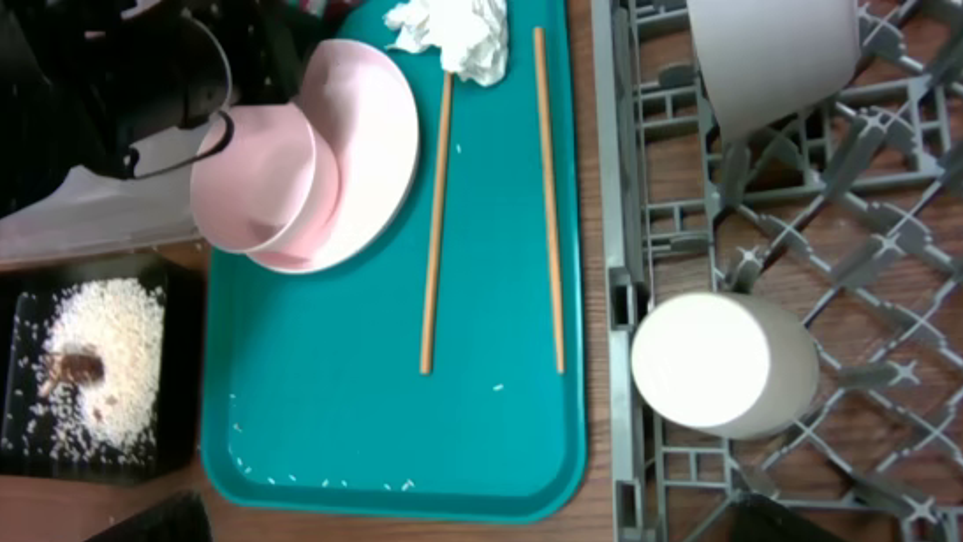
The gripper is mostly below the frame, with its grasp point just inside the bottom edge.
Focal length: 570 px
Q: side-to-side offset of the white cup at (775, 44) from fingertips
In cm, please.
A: Right: 10.5 centimeters
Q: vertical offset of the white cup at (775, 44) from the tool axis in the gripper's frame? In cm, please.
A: Up: 7.5 centimeters
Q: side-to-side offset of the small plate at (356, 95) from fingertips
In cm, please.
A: Left: 8.8 centimeters
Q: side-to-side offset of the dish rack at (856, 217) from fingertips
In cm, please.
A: Right: 21.1 centimeters
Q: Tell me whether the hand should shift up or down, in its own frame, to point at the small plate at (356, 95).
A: Up
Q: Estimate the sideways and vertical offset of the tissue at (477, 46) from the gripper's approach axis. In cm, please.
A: Right: 0.5 centimeters, up: 7.6 centimeters
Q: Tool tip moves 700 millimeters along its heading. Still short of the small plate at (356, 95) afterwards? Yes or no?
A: No
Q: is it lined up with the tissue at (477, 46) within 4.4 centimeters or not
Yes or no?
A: No
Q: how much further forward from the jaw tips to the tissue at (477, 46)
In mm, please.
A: 349 millimeters
